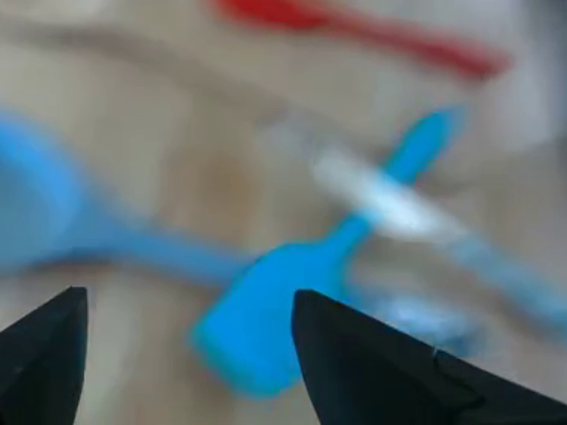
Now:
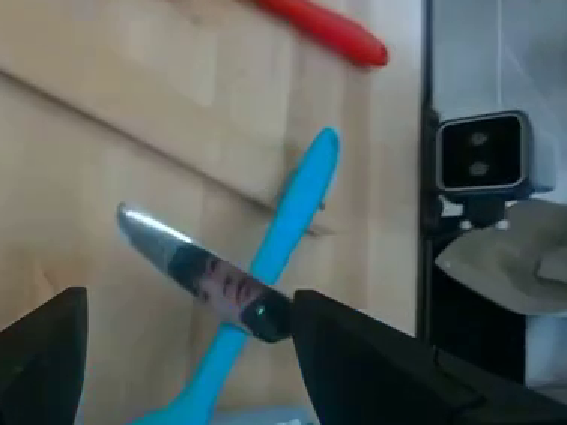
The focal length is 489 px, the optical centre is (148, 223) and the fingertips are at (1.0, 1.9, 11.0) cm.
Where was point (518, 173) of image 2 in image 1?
out of view
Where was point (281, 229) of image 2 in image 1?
[406, 155]
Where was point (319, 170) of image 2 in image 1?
[435, 132]
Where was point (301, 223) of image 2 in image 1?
[426, 153]
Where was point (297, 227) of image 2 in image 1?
[422, 155]
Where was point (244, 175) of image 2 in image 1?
[367, 130]
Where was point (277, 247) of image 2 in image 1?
[407, 162]
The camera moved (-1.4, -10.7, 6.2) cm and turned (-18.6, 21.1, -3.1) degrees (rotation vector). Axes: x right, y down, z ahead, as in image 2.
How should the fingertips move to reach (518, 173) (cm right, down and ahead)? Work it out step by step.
Same point in image 1: out of view, so can't triangulate
Estimated depth ≈ 26.1 cm
Right of the camera ≈ 20.0 cm
Down from the camera ≈ -2.7 cm
From the fingertips = (right, down, depth) − fingertips = (20.0, -2.7, 26.1) − (1.0, 1.9, 11.0) = (19.0, -4.6, 15.1) cm
Between the fingers? no
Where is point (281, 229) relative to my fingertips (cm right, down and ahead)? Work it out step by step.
Same point in image 1: (406, 155)
Lens distortion: small
Corrected for the turn = (406, 155) rotated by (18.6, -21.1, 3.1) degrees = (225, 6)
Parallax in y = 6 − 229 = -223 px
Pixels from centre = 6 − 223 = -217 px
Depth = (focal length × move down − pixels from centre × move ahead) / parallax = (489 × (-10.7) − (-217) × 6.2) / (-223) = (-5232.3 − (-1345.4)) / (-223) = -3886.9 / (-223) = 17.4 cm
Right of the camera = (x − centre x) × depth / focal length = (281 − 148) × 17.4 / 489 = 4.7 cm
Down from the camera = (y − centre y) × depth / focal length = (229 − 223) × 17.4 / 489 = 0.2 cm
From the fingertips = (right, down, depth) − fingertips = (4.7, 0.2, 17.4) − (1.0, 1.9, 11.0) = (3.7, -1.7, 6.4) cm
Between the fingers? no
